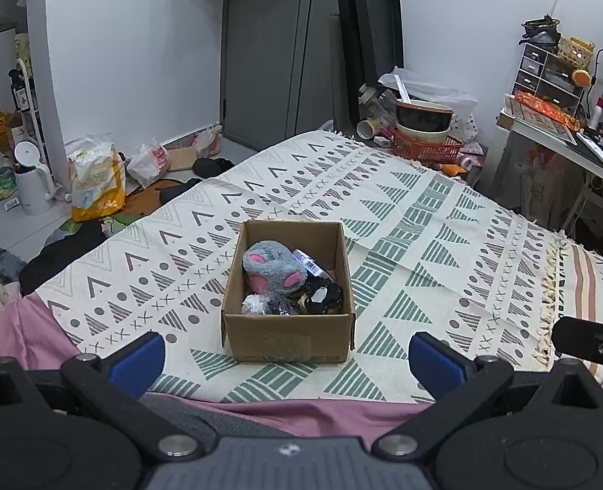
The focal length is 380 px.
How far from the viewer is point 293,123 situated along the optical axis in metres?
1.714

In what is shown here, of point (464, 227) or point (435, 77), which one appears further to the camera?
point (435, 77)

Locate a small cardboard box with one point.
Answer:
(286, 338)

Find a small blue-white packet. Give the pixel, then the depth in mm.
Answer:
(310,260), 557 mm

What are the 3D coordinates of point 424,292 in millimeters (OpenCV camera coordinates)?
(201, 78, 590)

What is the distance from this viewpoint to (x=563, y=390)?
0.075m

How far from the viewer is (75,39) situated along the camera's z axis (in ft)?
3.477

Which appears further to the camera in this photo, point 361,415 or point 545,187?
point 545,187

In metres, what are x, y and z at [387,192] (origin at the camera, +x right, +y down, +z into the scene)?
(0.194, -0.119, 0.829)

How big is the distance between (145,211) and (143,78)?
0.592m

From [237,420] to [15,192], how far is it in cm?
167.0

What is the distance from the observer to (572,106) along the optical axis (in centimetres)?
85.7

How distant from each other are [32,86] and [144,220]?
1.212 meters

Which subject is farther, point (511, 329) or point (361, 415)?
point (511, 329)

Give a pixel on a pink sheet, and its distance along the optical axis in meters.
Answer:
(293,414), 0.407 meters

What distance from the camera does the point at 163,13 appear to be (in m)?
1.313

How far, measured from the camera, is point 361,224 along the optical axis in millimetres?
733

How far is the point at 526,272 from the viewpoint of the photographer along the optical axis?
2.184ft

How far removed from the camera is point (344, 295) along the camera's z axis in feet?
1.568

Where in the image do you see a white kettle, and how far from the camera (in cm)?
(32, 179), 121.9 cm

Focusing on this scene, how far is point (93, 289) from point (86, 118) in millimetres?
1076

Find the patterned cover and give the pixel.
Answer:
(419,231)
